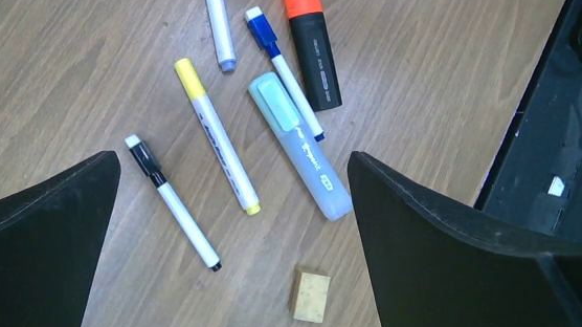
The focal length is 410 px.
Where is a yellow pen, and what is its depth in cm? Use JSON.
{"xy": [216, 134], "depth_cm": 29.4}
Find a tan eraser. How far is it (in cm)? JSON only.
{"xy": [311, 295], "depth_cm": 28.7}
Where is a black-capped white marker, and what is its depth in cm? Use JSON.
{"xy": [172, 201], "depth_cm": 28.4}
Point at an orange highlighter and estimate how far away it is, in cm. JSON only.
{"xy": [312, 40], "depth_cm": 30.7}
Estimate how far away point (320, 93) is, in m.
0.306
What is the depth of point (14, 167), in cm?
28.0
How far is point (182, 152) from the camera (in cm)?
29.9
